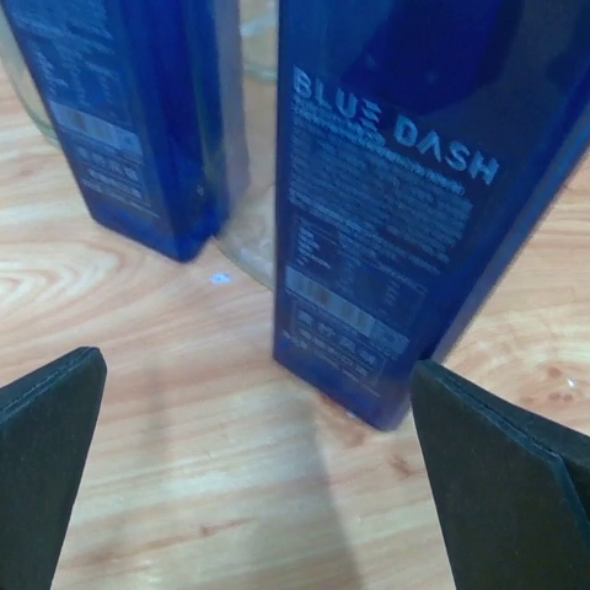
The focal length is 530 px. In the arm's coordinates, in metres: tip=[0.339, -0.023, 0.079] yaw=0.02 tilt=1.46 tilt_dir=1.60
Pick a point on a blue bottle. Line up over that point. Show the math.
Blue bottle: pixel (451, 97)
Spot straight below the gripper: (265, 445)
Offset right in the image: about 0.035 m
Offset up in the image: about 0.007 m
Image right, in the arm's axes = (cos(yaw), sin(yaw)) = (cos(0.02), sin(0.02)) = (1.000, 0.020)
Image up, in the arm's axes = (-sin(yaw), cos(yaw)) = (-0.020, 1.000)
Move = offset right * image right + offset up * image up = 0.035 * (1.000, 0.020) + 0.007 * (-0.020, 1.000) = (0.035, 0.008) m
Target = tip + move = (0.339, -0.023) + (0.035, 0.008) = (0.374, -0.015) m
Length of the move = sqrt(0.035^2 + 0.008^2) = 0.036 m
Lined up already (within 0.02 m)? 0.036 >= 0.02, so no
